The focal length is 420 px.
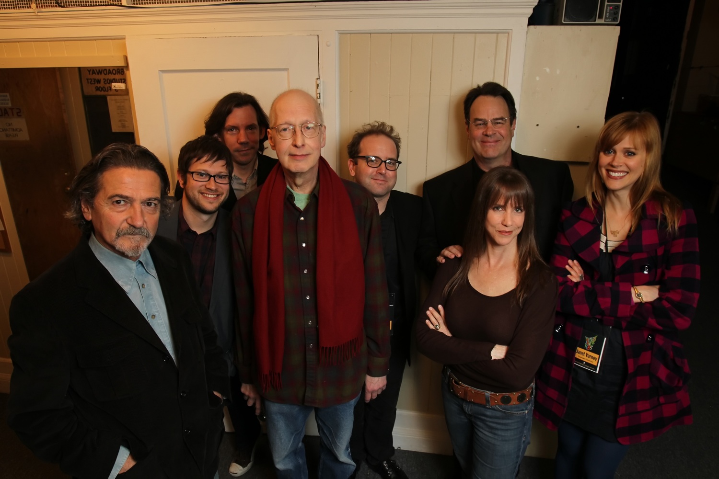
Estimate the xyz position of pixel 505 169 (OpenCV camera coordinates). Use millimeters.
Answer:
(525, -250, 1513)

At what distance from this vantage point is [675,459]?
231 cm

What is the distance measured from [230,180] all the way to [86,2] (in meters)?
1.33

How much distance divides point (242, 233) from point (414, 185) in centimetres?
100

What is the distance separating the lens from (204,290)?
1.70 meters

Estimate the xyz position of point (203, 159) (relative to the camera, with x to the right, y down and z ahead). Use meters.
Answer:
(-0.60, -0.31, 1.62)

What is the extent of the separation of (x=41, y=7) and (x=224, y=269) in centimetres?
177

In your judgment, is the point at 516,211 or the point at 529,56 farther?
the point at 529,56

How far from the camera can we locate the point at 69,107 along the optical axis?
259cm

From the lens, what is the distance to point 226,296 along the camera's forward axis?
5.60 ft

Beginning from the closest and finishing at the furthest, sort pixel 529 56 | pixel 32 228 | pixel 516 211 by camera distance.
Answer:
1. pixel 516 211
2. pixel 529 56
3. pixel 32 228

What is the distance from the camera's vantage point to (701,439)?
97.0 inches

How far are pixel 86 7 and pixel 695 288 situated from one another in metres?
2.92

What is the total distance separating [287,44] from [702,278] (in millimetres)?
4445

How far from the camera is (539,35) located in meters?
1.92

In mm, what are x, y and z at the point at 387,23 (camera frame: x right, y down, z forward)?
(131, -1008, 1966)

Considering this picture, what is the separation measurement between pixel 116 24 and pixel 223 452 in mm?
2343

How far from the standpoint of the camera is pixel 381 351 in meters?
1.66

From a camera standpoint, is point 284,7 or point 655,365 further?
point 284,7

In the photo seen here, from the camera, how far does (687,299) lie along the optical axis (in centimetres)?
146

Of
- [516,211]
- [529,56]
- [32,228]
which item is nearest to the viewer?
[516,211]

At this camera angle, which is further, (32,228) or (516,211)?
(32,228)

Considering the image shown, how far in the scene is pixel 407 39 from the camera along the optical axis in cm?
199
